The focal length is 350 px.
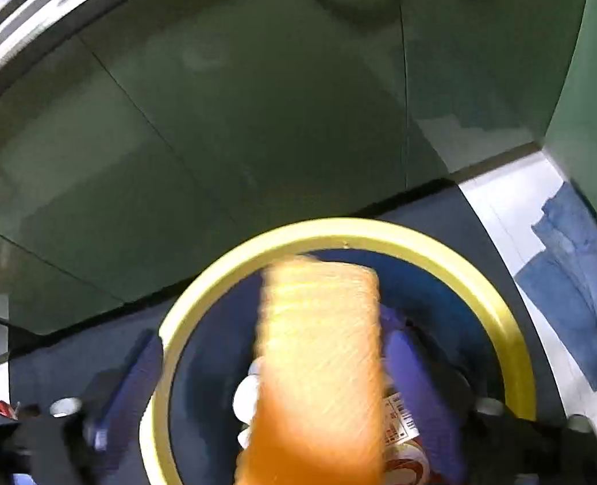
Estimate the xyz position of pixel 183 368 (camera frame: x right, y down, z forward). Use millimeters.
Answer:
(-72, 81, 207)

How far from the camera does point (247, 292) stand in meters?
0.23

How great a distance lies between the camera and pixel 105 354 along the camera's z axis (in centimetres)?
94.2

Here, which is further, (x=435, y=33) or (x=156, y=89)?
(x=435, y=33)

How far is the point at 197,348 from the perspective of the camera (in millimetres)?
213

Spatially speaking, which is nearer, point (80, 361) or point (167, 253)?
point (167, 253)

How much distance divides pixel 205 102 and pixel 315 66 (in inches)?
6.45

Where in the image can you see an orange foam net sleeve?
(313, 413)

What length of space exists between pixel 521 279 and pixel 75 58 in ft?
3.35

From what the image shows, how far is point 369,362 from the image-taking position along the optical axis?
4.93 inches

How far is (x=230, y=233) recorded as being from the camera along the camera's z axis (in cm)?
76.4

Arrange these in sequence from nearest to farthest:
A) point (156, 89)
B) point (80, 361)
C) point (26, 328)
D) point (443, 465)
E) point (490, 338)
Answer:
point (443, 465) → point (490, 338) → point (156, 89) → point (26, 328) → point (80, 361)

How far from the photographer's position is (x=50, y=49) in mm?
291

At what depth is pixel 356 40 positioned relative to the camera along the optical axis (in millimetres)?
440

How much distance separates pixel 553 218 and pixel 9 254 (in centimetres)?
135.3

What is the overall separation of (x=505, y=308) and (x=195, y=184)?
53.4 cm

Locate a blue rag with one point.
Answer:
(574,304)

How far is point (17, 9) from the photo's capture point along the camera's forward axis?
1.707 ft

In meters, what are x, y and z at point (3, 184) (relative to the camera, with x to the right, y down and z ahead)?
(-0.469, -0.096, 0.416)
